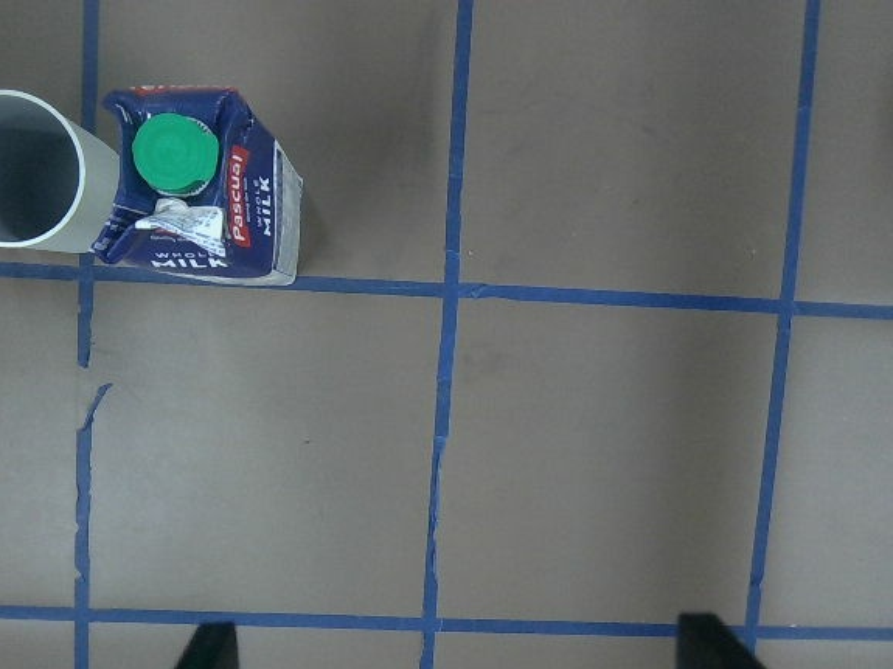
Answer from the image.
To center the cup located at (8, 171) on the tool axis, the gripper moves 26 centimetres left and 15 centimetres up.
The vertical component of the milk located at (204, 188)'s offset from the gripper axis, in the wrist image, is 12 centimetres up.
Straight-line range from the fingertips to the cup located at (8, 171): 43 centimetres.
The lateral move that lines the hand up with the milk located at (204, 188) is 9 centimetres left.
